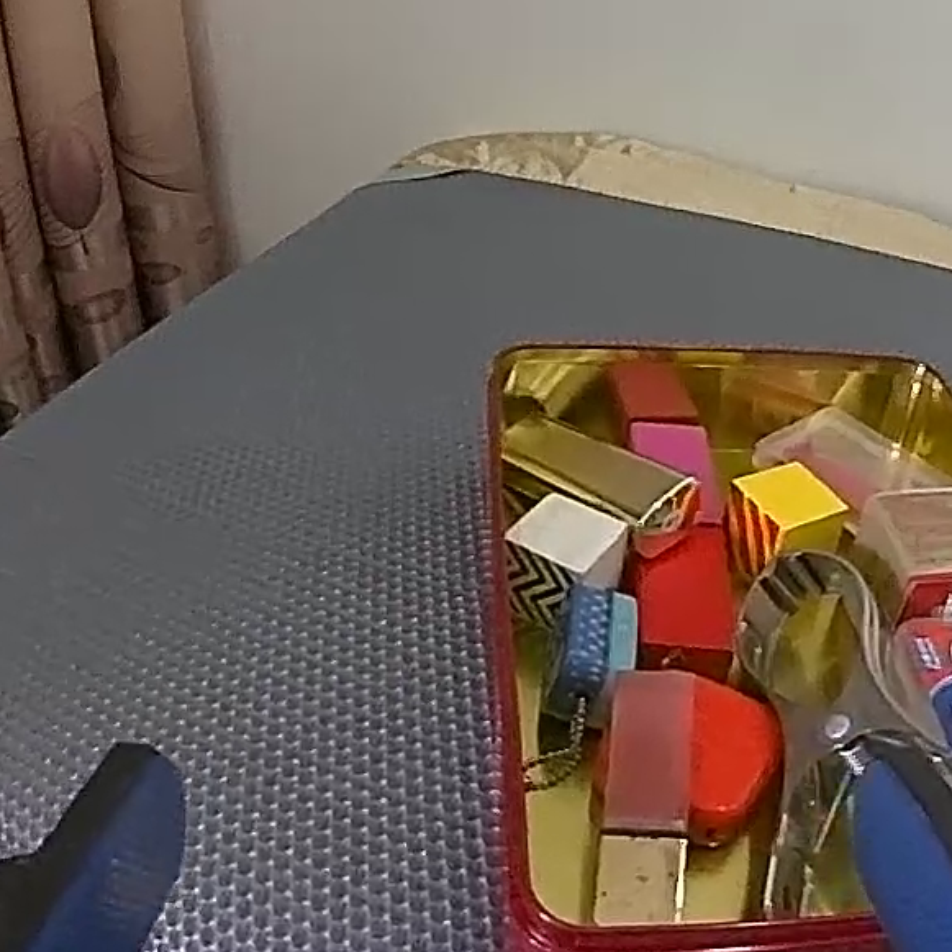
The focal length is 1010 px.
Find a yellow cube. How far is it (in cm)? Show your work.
Pixel: (782, 513)
Edge pixels: (728, 532), (836, 496)
Span in the image = sqrt((836 - 728)**2 + (532 - 496)**2) = 114 px
Physical span ~ 4.0 cm
Distance from the camera = focal length * physical span / span in the image = 1010 * 4.0 / 114 = 35.4 cm
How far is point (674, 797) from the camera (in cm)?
23.4
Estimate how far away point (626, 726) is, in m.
0.25
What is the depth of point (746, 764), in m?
0.26
